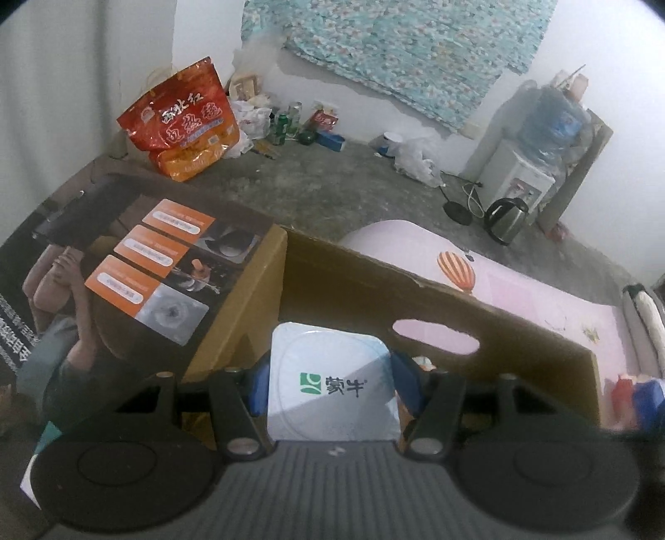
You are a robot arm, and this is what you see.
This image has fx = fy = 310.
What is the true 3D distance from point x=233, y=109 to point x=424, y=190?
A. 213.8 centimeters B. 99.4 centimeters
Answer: B
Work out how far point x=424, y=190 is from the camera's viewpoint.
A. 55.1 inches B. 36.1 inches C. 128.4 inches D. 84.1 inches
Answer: A
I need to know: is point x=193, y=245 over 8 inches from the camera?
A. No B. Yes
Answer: B
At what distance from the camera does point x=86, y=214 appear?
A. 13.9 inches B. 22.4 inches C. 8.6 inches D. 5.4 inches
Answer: A
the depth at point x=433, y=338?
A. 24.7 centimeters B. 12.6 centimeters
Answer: A
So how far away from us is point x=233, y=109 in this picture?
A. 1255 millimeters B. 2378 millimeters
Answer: A
